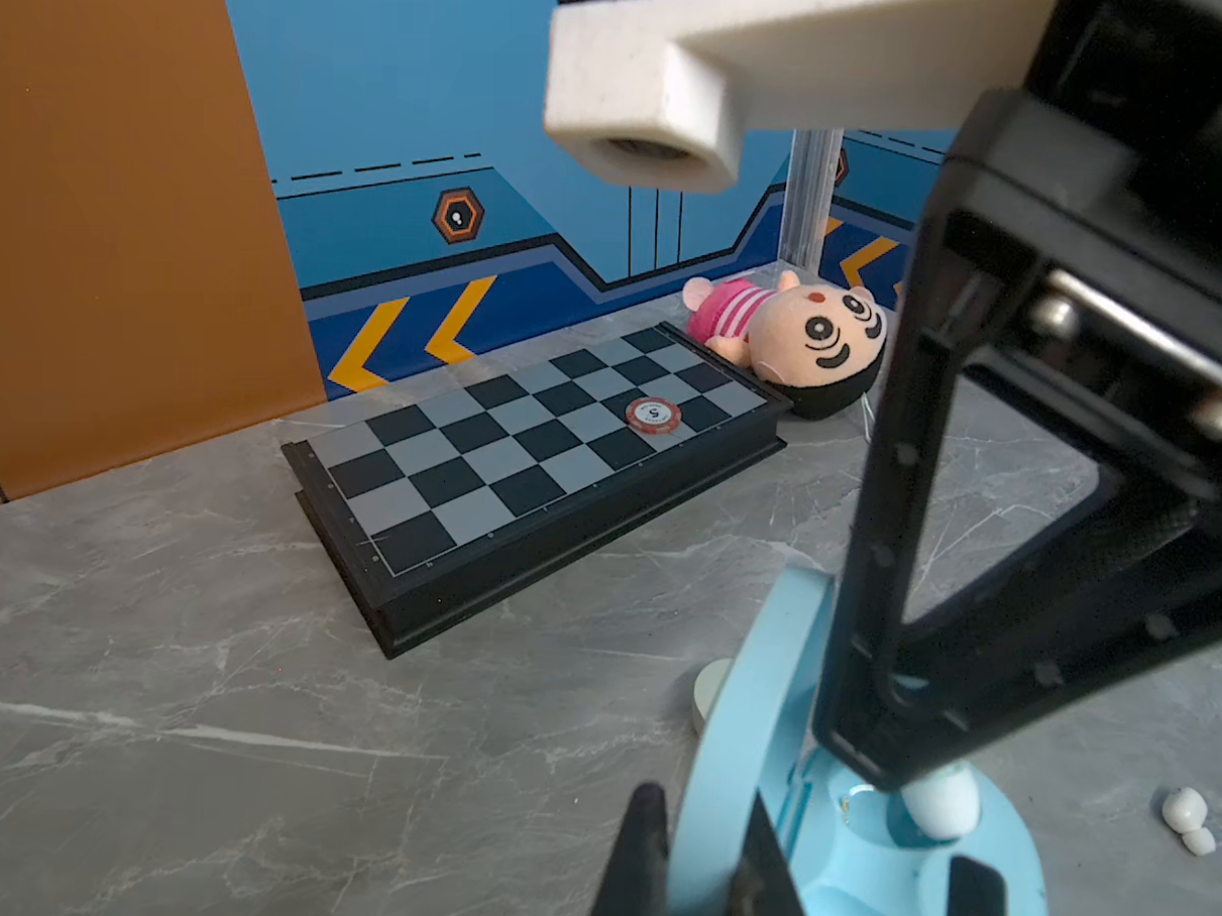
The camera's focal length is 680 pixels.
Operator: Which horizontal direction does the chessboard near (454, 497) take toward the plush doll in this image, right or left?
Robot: right
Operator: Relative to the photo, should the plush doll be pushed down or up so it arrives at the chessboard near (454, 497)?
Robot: down
